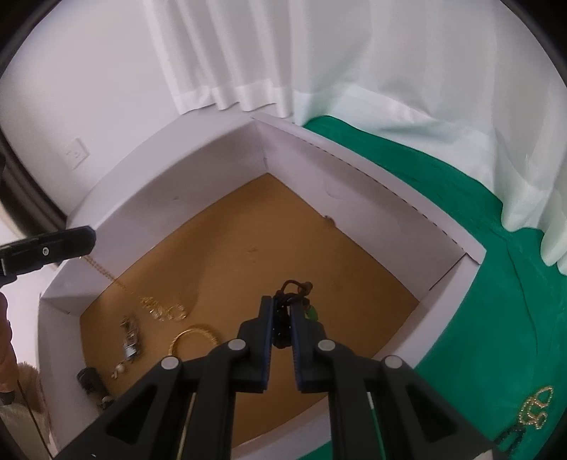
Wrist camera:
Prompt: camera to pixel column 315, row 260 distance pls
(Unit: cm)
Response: 24.2 centimetres

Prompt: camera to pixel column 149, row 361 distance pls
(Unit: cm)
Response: 20.4 centimetres

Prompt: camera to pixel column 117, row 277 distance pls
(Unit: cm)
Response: 28.2 centimetres

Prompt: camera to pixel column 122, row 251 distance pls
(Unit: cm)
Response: 26.6 centimetres

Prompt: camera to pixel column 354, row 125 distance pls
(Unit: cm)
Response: 36.6 centimetres

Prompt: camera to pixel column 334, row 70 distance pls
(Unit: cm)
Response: 29.3 centimetres

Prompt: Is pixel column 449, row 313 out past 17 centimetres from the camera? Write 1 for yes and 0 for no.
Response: 0

